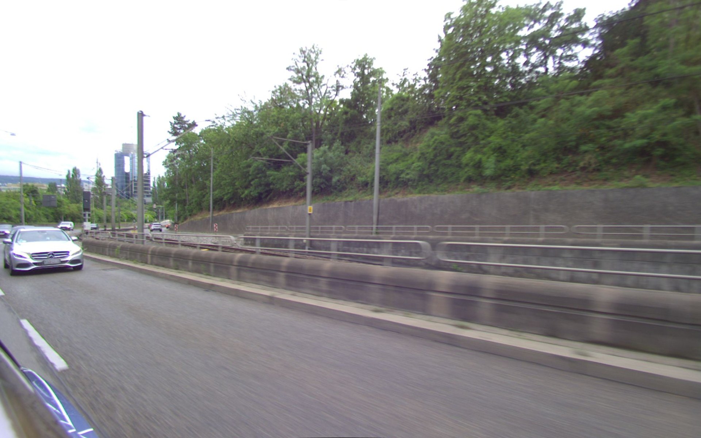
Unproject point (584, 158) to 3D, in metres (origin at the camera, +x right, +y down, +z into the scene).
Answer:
(13.35, -3.20, 20.28)

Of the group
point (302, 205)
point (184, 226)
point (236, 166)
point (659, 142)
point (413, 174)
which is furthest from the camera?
point (184, 226)

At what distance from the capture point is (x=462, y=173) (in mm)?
25242

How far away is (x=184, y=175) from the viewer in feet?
233

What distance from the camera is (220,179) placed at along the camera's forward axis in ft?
167

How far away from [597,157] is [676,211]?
4809mm

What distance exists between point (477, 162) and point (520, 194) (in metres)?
4.45

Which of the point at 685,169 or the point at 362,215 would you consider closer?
the point at 685,169

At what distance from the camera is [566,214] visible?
19.1m

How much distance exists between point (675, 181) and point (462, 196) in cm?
1012

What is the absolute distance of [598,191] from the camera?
18.2 metres

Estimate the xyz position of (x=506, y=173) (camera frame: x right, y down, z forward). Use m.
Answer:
(10.27, -2.74, 23.10)

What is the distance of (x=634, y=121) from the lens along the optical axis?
1815 centimetres

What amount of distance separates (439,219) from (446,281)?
1184 centimetres

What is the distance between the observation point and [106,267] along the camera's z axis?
13.3m

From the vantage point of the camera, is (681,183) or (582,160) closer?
(681,183)

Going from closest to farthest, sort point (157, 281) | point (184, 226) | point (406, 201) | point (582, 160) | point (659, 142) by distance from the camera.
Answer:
point (157, 281)
point (659, 142)
point (582, 160)
point (406, 201)
point (184, 226)

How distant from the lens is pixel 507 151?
2345 cm

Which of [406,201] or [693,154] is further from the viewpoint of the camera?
[406,201]

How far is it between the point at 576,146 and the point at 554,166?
183cm

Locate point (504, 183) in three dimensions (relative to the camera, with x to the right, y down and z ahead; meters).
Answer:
(10.13, -2.13, 23.16)

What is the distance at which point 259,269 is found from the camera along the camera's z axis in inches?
308

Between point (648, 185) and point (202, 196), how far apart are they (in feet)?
190
